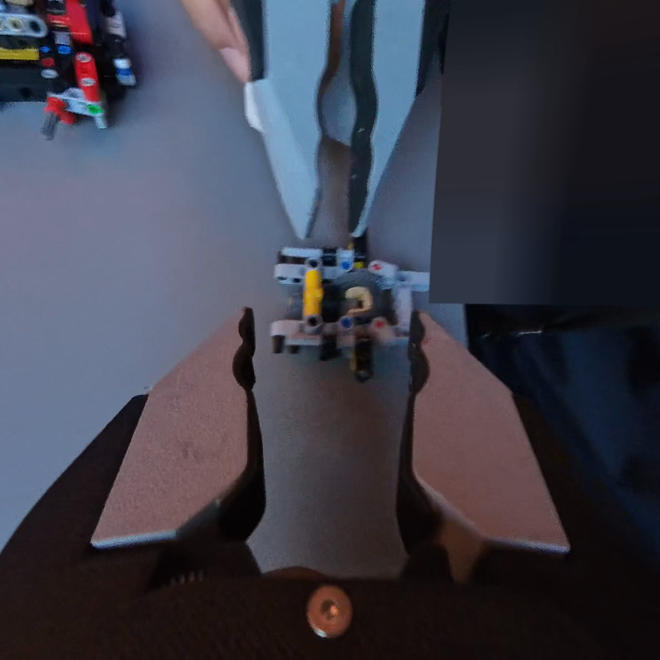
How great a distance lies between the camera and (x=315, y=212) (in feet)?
0.57

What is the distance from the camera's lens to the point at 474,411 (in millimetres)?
85

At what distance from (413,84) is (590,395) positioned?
210 millimetres

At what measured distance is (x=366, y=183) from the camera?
0.18 meters

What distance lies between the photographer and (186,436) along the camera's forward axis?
0.260ft

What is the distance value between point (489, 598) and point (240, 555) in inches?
1.44

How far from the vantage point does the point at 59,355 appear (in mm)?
164

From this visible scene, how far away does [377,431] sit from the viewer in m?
0.19

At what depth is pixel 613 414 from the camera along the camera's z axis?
0.745 feet

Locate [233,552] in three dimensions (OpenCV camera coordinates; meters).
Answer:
(-0.015, 0.035, 0.058)

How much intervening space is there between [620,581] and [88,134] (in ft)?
0.89

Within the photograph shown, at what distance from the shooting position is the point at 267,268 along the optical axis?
0.21 meters

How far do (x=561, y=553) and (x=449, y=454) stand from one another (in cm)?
2.3

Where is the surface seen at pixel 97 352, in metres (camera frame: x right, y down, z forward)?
(-0.103, 0.011, 0.169)

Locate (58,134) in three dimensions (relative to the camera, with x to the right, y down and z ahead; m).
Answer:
(-0.141, -0.101, 0.205)

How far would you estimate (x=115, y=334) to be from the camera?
0.17 metres
